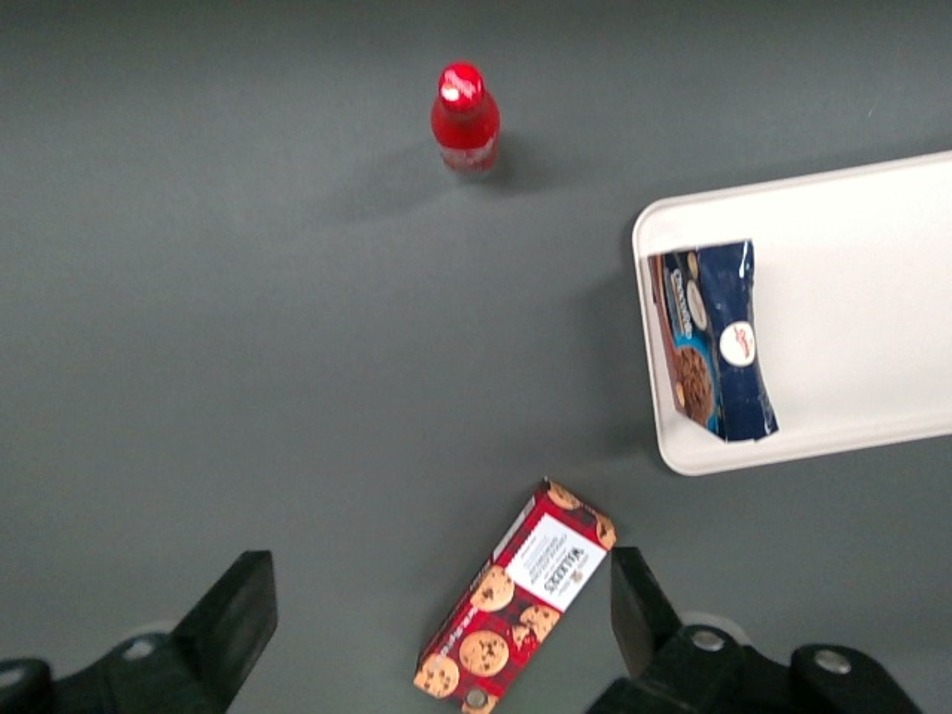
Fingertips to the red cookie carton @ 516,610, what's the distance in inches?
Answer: 16.6
